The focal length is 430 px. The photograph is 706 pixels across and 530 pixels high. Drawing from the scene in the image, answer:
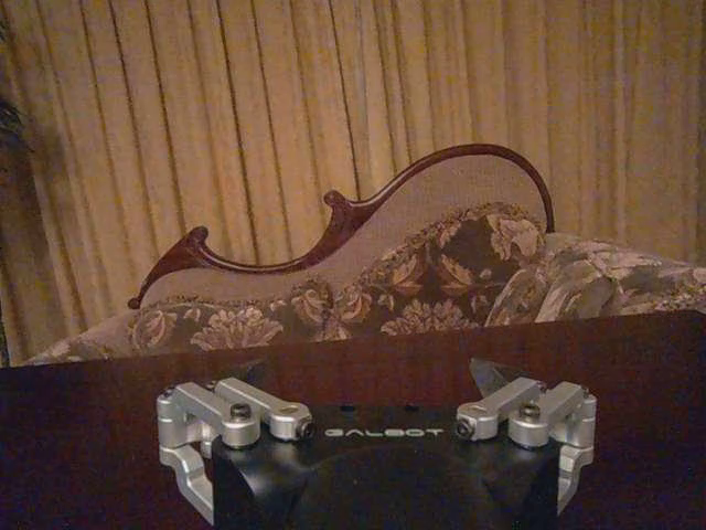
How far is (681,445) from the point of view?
27.8 centimetres

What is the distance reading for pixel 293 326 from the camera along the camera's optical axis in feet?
4.825

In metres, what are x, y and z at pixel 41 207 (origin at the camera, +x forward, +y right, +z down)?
(2.265, -1.624, -0.321)

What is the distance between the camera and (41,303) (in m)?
2.381

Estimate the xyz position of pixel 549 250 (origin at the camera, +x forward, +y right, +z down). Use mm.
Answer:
(1347, 634, -55)

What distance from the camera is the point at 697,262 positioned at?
2095 mm

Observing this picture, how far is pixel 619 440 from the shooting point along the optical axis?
292 mm

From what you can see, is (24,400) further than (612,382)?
Yes

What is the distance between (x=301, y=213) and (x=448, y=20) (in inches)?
45.16

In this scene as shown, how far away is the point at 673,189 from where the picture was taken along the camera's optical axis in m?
2.061

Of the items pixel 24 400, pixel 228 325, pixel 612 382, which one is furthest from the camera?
pixel 228 325

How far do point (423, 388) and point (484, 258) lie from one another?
1039 mm

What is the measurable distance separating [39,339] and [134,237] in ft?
2.747

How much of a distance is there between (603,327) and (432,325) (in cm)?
89.3

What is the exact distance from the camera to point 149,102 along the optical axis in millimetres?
2141

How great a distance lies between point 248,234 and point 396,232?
0.953m

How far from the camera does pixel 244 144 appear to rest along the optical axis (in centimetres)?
215.6

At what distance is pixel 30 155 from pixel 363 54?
179.1 cm

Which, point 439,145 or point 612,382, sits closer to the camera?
point 612,382

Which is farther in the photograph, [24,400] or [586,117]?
[586,117]

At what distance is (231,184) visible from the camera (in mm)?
2199

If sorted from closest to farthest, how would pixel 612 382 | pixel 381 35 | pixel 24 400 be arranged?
pixel 612 382 < pixel 24 400 < pixel 381 35

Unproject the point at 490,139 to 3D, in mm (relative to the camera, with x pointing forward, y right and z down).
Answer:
(2085, 692, -620)
